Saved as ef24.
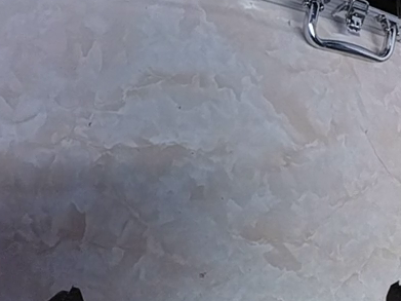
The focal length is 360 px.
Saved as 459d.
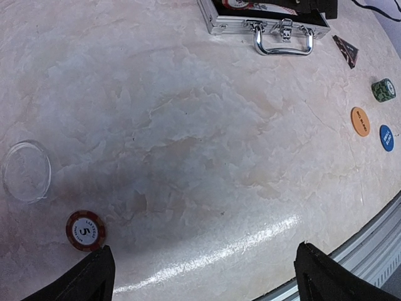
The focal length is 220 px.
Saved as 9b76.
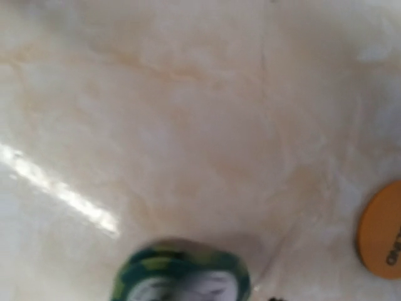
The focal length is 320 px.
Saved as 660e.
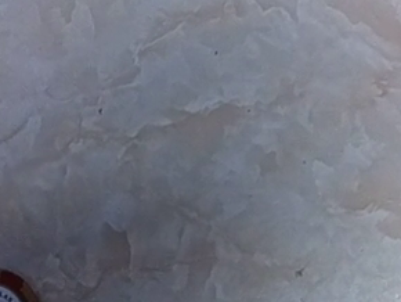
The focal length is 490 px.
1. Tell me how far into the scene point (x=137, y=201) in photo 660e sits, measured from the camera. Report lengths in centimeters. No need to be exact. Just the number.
21
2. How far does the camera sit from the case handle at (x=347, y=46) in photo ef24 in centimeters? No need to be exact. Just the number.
29
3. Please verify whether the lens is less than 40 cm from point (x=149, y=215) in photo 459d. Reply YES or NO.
YES.
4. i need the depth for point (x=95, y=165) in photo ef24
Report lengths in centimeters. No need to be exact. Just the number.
21
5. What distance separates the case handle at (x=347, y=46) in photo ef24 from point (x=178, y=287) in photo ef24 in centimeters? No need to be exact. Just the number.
24
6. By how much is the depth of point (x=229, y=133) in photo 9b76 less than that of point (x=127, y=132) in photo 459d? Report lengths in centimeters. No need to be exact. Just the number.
8
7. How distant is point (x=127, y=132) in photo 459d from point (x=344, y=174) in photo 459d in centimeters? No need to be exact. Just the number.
28
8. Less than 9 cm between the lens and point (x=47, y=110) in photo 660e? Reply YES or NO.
NO.
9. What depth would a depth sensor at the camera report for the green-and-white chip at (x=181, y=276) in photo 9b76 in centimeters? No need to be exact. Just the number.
11
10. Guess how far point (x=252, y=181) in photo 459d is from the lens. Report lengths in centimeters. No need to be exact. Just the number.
23
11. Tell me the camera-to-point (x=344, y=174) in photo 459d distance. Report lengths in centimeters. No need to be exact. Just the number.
26
